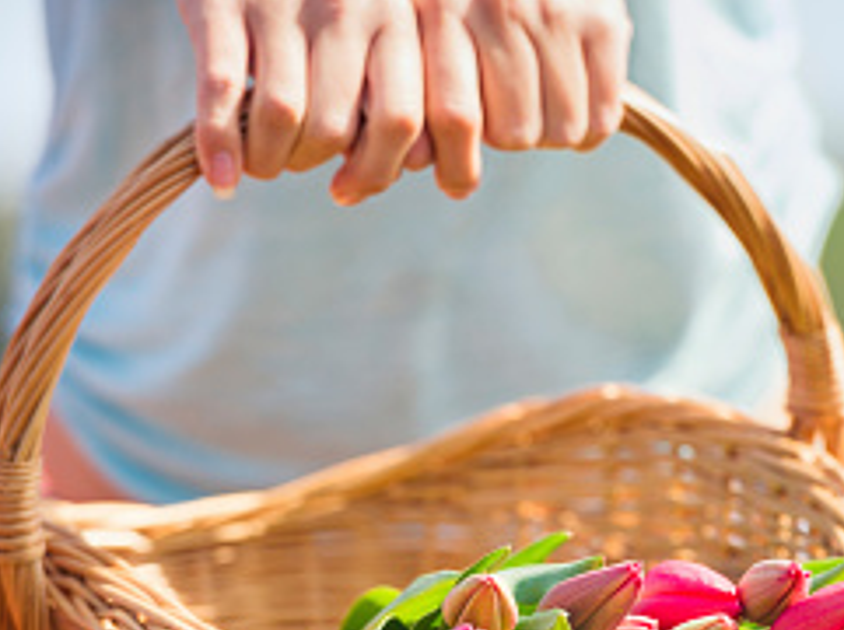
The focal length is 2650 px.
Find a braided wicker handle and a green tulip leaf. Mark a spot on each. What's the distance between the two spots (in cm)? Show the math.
Braided wicker handle: at (113, 243), depth ≈ 109.0 cm
Green tulip leaf: at (541, 579), depth ≈ 112.7 cm
Difference in the image plane ≈ 22.3 cm
Depth difference = 112.7 - 109.0 = 3.7 cm
Straight-line distance = sqrt(difference in the image plane^2 + depth difference^2) = sqrt(22.3^2 + 3.7^2) = 22.6 cm
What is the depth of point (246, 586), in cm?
137.0
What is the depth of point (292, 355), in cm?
133.6
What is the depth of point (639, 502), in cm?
136.7
